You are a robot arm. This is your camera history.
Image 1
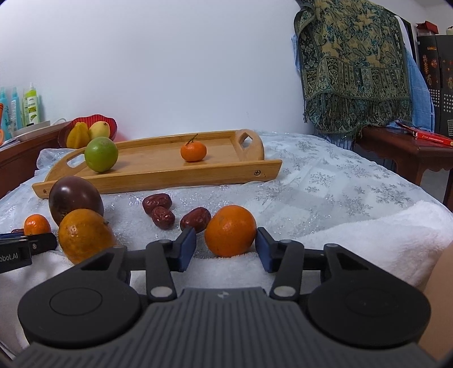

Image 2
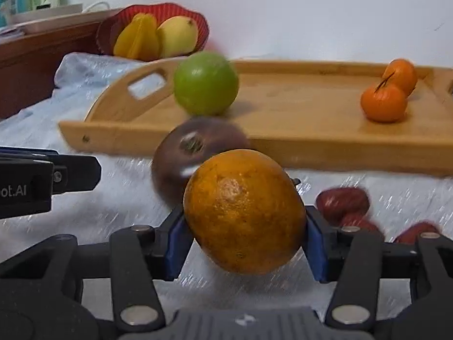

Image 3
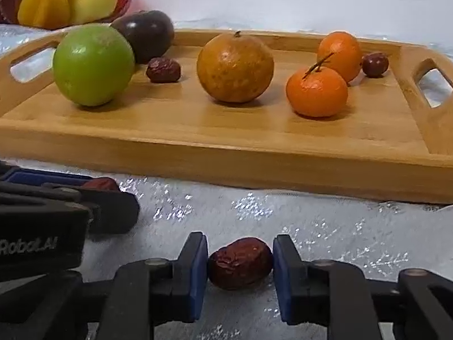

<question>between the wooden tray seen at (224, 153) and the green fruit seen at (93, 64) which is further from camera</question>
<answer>The green fruit.</answer>
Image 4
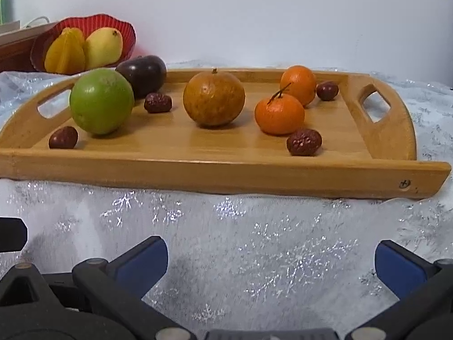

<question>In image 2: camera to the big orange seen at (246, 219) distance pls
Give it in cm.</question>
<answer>11.1 cm.</answer>
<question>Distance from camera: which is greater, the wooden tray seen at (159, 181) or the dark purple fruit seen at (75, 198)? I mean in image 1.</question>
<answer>The wooden tray.</answer>
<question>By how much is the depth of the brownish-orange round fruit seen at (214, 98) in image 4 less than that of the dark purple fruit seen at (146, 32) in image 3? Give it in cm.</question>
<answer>10.4 cm.</answer>
